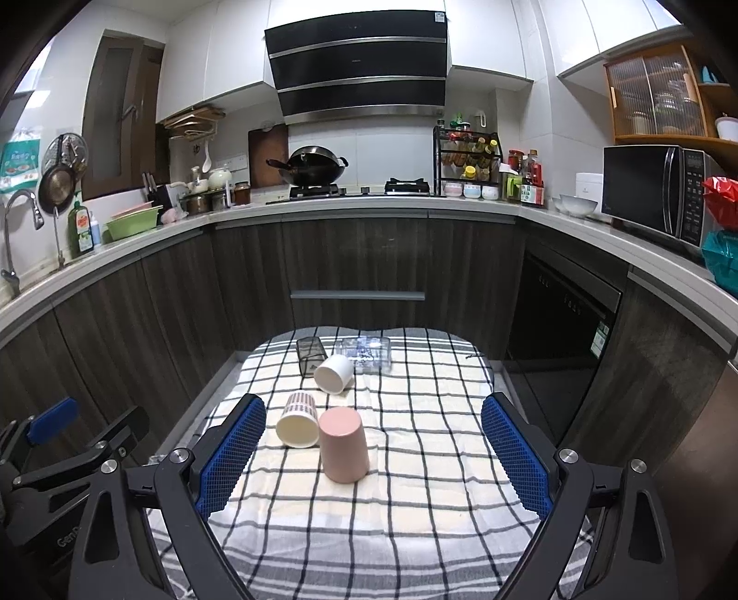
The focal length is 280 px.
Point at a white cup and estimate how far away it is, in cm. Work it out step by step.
Location: (332, 373)
Opposite edges: (320, 388), (351, 360)
Span in the image = sqrt((351 - 320)^2 + (388 - 360)^2) = 42 px
Actual span ≈ 8.8 cm
Distance from the camera = focal length * actual span / span in the image = 280 * 8.8 / 42 = 58.7 cm
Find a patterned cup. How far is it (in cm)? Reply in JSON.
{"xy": [299, 420], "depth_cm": 42.0}
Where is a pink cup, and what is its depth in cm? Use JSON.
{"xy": [343, 445], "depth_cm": 34.6}
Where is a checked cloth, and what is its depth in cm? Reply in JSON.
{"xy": [415, 466], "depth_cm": 40.2}
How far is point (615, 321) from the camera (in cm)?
46.9
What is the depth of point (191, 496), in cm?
5.4
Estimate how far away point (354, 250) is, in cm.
112.7
